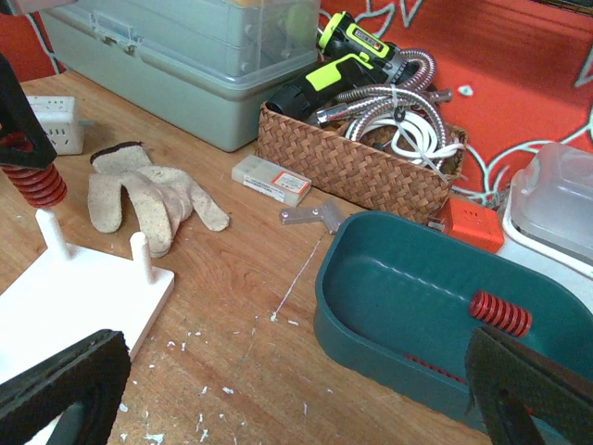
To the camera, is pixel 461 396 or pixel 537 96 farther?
pixel 537 96

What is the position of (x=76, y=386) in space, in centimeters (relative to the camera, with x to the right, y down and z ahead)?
(-4.5, 3.5, 7.5)

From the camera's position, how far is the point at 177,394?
0.898ft

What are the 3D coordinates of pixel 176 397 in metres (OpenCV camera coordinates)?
(-0.089, 0.134, 0.272)

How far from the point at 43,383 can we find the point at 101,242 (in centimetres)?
33.6

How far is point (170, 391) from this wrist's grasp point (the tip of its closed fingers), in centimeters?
22.5

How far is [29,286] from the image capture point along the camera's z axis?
302 mm

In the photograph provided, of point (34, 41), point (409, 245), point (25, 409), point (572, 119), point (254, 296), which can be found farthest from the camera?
point (34, 41)

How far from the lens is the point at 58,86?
0.58m

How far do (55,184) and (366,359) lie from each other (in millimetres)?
270

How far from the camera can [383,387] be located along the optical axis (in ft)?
1.01

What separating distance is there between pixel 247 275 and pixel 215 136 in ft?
0.76

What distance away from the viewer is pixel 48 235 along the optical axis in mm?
298

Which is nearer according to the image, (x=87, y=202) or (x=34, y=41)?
(x=87, y=202)

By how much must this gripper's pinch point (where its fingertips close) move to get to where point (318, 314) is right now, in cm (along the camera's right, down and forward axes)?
(2.0, 4.4, 20.1)

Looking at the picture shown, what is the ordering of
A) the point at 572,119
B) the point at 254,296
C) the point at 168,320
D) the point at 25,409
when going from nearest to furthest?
1. the point at 25,409
2. the point at 168,320
3. the point at 254,296
4. the point at 572,119

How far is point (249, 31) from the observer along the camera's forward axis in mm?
420

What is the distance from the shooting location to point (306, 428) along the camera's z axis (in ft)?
0.89

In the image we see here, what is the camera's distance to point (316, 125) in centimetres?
47.0

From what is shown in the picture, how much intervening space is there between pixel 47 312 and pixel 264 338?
0.588ft

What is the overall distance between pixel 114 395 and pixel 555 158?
468mm

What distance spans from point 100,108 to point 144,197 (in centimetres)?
29.2

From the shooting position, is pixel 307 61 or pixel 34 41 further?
pixel 34 41

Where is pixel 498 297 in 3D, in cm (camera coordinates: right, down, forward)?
(21.3, 7.9, 37.1)

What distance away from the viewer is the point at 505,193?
0.47m

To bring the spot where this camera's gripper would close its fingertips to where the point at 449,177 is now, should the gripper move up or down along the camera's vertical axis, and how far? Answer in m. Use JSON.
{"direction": "up", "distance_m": 0.082}

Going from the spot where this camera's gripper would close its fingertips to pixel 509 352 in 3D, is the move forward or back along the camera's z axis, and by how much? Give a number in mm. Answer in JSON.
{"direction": "back", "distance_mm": 19}
